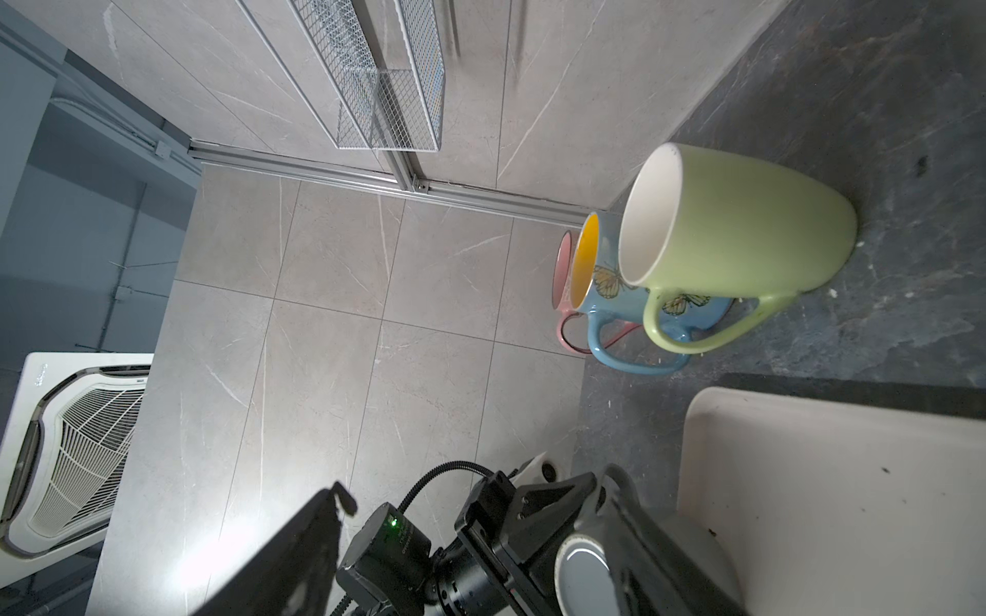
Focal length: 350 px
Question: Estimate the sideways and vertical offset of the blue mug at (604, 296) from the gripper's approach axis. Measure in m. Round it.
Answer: right by 0.11, down by 0.03

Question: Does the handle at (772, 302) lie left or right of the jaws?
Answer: right

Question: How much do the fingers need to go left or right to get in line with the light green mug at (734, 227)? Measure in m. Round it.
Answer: right by 0.14

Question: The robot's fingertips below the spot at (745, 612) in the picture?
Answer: no

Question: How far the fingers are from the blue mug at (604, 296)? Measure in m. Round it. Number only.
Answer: 0.23

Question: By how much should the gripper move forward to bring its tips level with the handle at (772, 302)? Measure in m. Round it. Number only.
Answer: 0.13

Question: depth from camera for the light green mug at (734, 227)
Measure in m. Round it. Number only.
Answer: 0.18

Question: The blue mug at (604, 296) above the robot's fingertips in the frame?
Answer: yes

